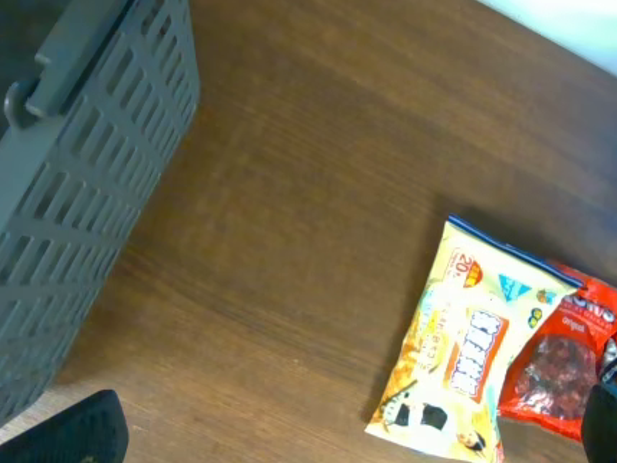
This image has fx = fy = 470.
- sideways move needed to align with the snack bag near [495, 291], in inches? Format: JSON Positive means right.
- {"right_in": 5.0}
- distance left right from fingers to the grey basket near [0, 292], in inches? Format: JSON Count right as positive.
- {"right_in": -7.1}
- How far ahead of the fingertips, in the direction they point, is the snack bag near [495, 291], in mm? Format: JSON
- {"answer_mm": 301}
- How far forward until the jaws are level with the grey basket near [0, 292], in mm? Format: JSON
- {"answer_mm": 130}
